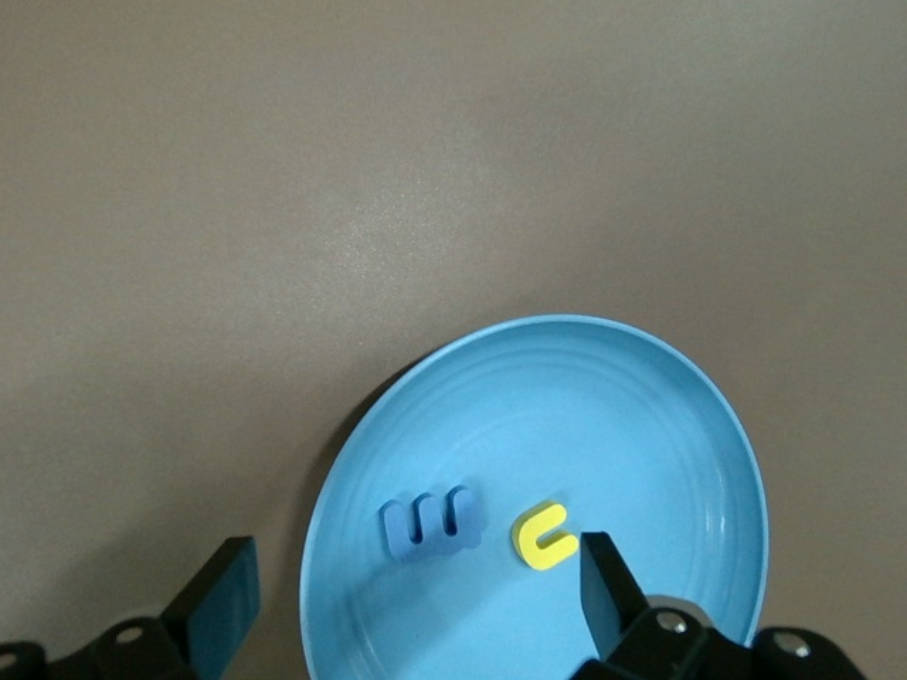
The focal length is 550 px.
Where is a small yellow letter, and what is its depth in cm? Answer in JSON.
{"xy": [547, 544], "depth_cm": 22.3}
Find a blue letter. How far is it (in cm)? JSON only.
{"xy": [428, 526], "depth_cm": 20.9}
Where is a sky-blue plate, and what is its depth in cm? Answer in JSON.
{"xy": [537, 505], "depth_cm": 22.7}
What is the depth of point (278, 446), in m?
0.205
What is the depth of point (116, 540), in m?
0.190
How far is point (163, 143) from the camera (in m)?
0.195
